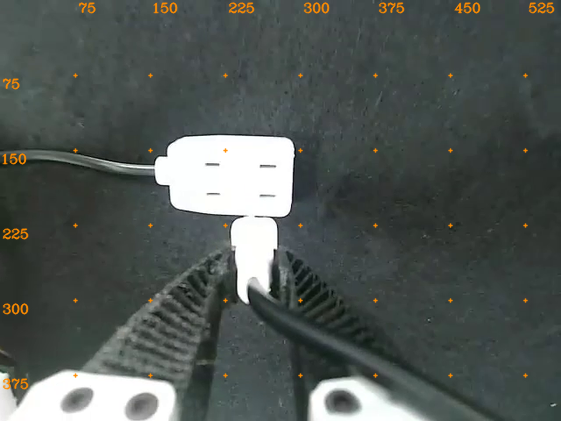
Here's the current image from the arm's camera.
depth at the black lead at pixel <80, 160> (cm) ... 17.8
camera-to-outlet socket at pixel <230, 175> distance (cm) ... 13.9
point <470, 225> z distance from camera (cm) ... 17.5
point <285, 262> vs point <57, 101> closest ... point <285, 262>
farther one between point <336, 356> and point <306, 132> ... point <306, 132>
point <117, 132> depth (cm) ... 17.4
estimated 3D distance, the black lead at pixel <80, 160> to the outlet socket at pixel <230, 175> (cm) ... 8.2
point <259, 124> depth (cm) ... 16.8
